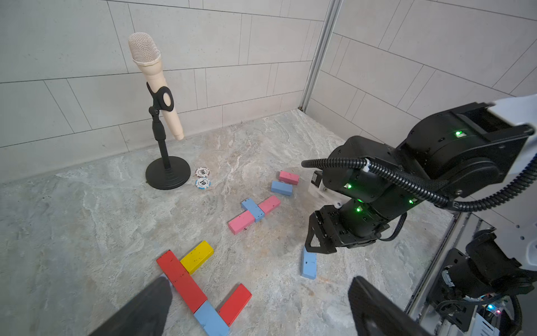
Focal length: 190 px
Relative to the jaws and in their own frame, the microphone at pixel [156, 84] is 0.212 m to the left, 0.070 m up and 0.357 m forward.
